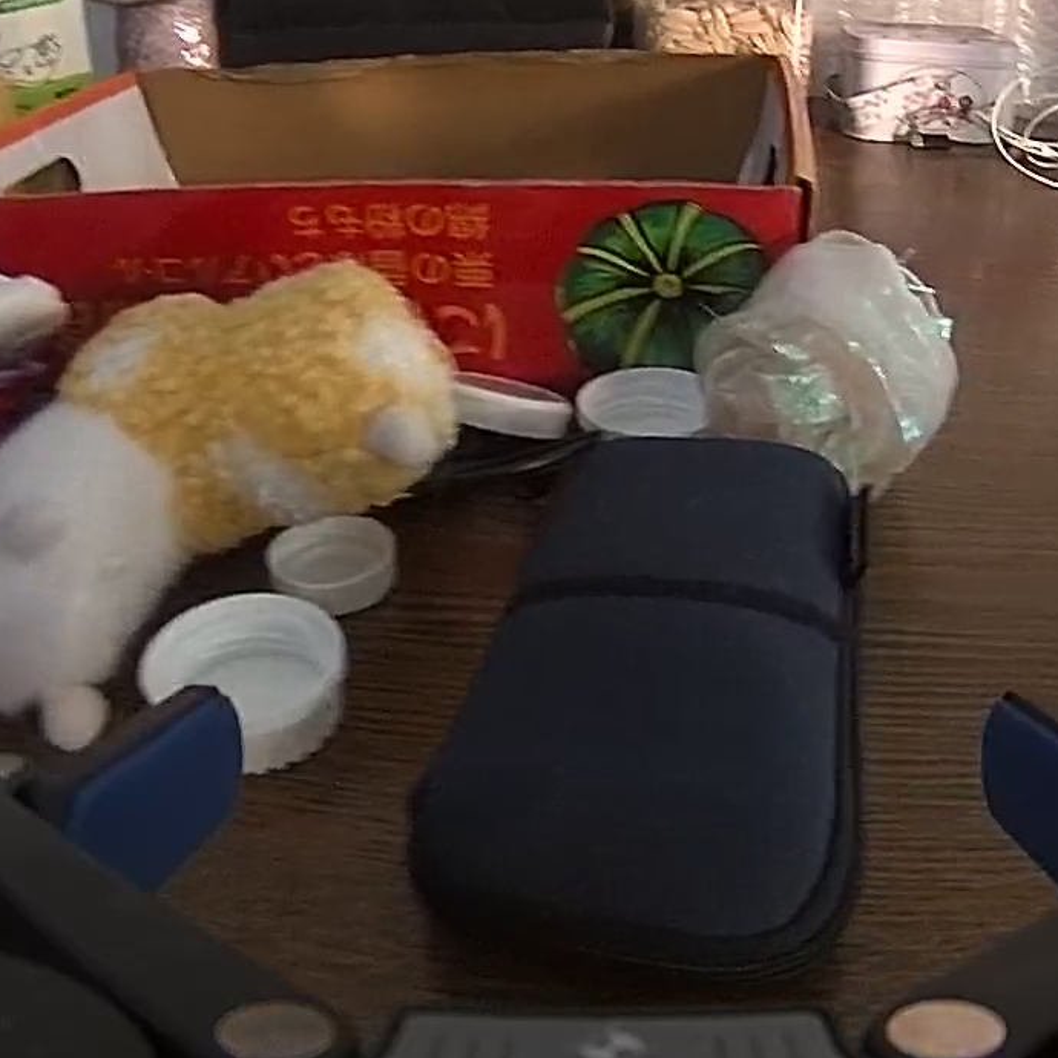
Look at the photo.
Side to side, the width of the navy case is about 6.9 cm.
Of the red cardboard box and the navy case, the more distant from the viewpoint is the red cardboard box.
